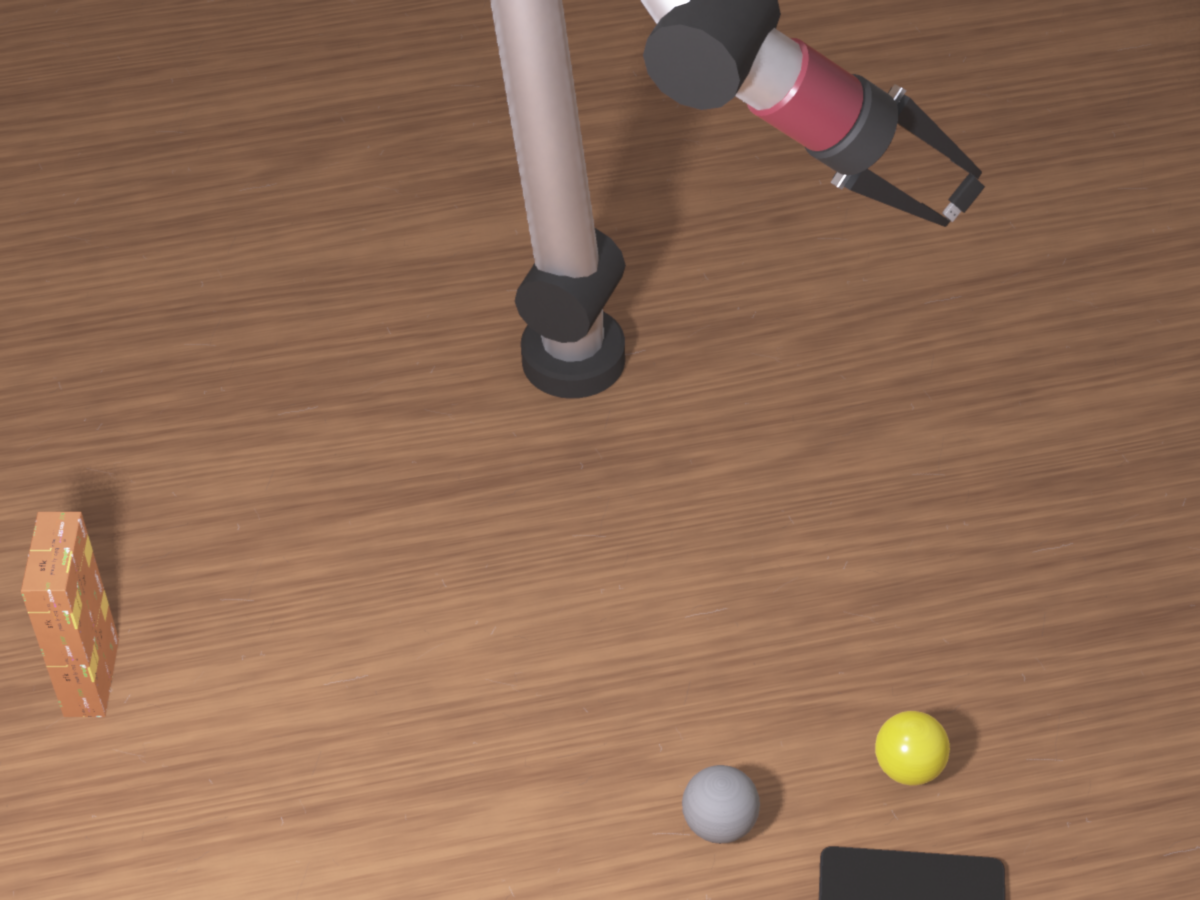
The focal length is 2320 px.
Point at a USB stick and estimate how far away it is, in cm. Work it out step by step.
Position in the image: (963, 197)
Edge pixels: (947, 217), (977, 179)
Size in pixels = √((977 - 947)² + (217 - 179)²) = 48 px
Physical size ≈ 4.1 cm
Depth = focal length · physical size / size in pixels = 2320 · 4.1 / 48 = 198.2 cm
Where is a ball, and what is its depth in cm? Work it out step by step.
Position in the image: (912, 748)
Edge pixels: (875, 748), (949, 748)
Size in pixels = 949 - 875 = 74 px
Physical size ≈ 6.3 cm
Depth = focal length · physical size / size in pixels = 2320 · 6.3 / 74 = 197.5 cm
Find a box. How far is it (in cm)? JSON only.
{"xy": [70, 613], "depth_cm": 198.7}
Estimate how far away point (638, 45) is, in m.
2.710
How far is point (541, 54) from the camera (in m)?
2.053
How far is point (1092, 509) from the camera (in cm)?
224.2
